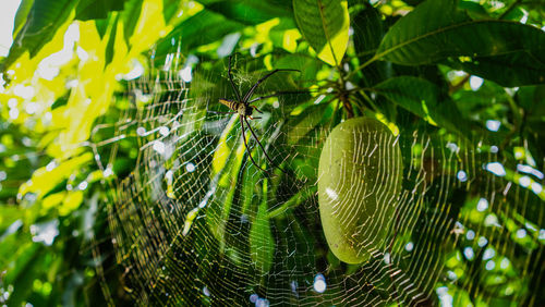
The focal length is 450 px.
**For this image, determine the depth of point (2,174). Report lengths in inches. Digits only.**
20.6

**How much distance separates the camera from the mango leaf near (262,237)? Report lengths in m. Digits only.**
0.444

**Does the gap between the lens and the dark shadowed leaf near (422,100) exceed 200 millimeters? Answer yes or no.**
yes

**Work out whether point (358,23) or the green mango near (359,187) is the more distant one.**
point (358,23)

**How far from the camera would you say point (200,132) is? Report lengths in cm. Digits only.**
46.4

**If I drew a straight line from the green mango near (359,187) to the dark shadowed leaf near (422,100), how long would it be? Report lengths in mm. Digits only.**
116

